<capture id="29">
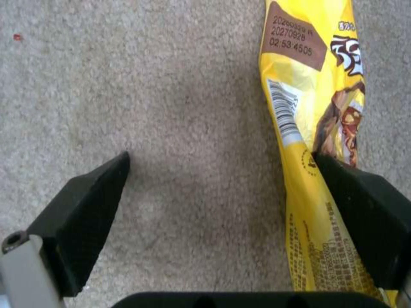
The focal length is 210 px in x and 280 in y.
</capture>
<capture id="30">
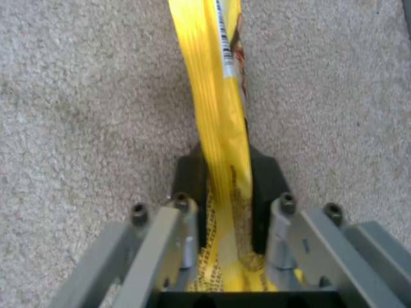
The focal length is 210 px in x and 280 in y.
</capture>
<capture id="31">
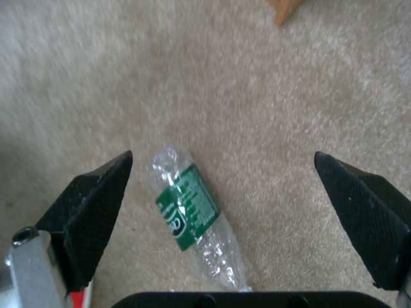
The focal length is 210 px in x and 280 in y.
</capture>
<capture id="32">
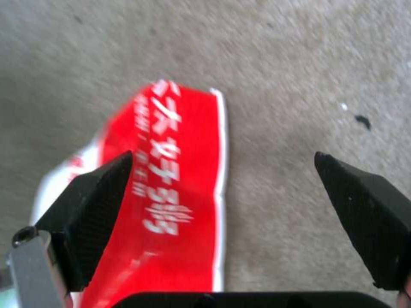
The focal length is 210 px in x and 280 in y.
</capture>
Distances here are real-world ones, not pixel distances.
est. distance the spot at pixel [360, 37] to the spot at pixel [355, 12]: 1.5 cm
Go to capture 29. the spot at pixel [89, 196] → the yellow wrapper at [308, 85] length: 12.7 cm
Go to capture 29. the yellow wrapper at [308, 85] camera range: 12.9 cm
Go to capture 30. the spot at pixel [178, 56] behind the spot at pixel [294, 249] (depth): 6.6 cm
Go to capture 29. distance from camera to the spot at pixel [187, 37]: 14.3 cm
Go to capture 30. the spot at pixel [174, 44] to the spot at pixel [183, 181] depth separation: 4.6 cm
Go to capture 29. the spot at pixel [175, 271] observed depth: 13.4 cm
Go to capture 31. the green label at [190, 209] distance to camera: 29.3 cm
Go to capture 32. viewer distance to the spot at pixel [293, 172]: 15.4 cm
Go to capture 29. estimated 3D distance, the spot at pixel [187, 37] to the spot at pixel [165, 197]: 8.3 cm
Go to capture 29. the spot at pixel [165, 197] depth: 13.6 cm
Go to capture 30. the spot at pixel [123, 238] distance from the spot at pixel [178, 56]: 10.3 cm
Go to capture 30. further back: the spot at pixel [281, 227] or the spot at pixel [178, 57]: the spot at pixel [178, 57]
